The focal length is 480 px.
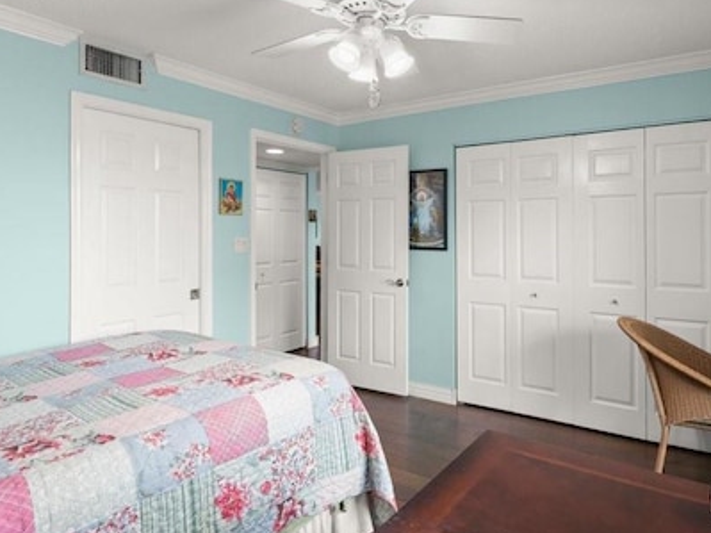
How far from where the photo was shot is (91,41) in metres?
2.89

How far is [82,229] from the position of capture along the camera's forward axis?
2.95 meters

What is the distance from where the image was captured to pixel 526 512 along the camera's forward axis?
101cm

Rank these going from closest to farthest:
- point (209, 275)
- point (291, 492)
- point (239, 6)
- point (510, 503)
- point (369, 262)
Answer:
point (510, 503)
point (291, 492)
point (239, 6)
point (209, 275)
point (369, 262)

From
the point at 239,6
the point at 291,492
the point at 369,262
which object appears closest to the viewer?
the point at 291,492

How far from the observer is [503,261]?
356 centimetres

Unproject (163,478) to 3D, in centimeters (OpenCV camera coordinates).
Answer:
(-54, 60, 152)

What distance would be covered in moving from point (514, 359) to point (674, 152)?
1802 millimetres

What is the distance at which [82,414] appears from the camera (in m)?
1.70

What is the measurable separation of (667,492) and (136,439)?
4.64 feet

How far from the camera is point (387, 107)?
4.08 meters

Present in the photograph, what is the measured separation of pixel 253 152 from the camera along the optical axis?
377 cm

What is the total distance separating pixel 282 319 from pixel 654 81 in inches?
167

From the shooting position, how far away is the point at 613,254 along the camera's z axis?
3.04 m

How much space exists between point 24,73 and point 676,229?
3.77 m

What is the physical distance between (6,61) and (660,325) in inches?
155

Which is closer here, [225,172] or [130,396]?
[130,396]

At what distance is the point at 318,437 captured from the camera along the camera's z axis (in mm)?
1947

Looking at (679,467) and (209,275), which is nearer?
(679,467)

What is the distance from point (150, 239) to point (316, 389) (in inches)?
70.7

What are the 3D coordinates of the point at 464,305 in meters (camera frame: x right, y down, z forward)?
(0.88, 0.31, 3.79)

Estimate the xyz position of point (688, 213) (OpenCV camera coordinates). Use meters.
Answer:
(2.08, -0.33, 2.75)

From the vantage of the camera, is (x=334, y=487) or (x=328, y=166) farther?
(x=328, y=166)
